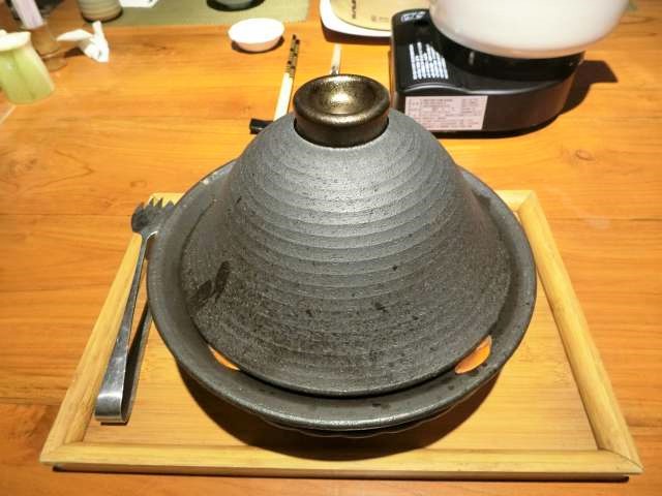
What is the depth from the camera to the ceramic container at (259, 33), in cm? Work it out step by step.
Edge pixels: (227, 33), (284, 33)
True span across the view ≈ 8.6 cm
Apparent span = 284 − 227 = 57 px
Focal length ≈ 480 px
Depth = focal length × true span ÷ apparent span = 480 × 8.6 ÷ 57 = 72.4 cm
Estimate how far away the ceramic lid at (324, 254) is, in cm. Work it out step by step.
Edge pixels: (236, 158), (452, 364)
True span across the view ≈ 18.7 cm
Apparent span = √((452 − 236)² + (364 − 158)²) = 298 px
Depth = focal length × true span ÷ apparent span = 480 × 18.7 ÷ 298 = 30.1 cm
